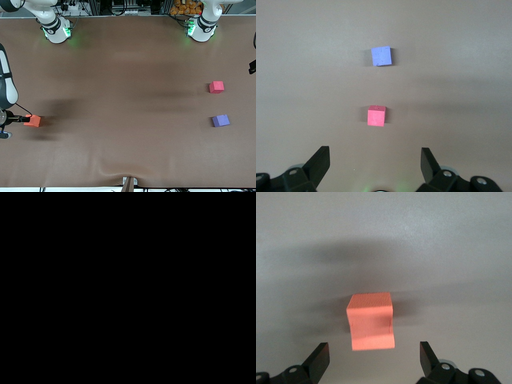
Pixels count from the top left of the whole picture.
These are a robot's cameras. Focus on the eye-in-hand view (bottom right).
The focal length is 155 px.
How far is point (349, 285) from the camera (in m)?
0.248
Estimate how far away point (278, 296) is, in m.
0.250
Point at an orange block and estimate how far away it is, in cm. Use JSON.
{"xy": [371, 321], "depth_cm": 20.7}
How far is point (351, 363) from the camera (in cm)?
28.9
